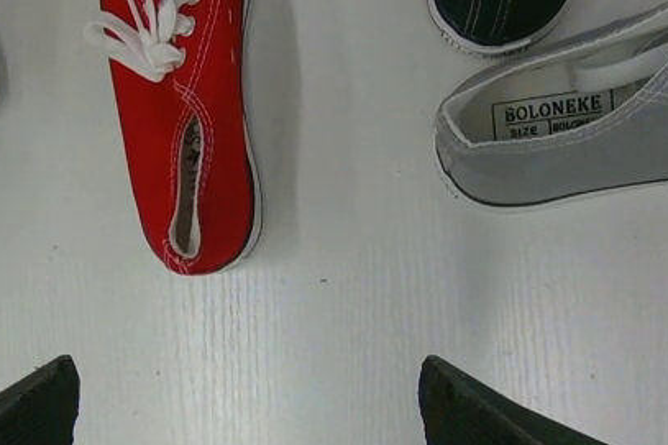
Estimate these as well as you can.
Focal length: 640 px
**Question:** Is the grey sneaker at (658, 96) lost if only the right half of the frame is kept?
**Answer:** no

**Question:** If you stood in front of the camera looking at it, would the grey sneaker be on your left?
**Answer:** yes

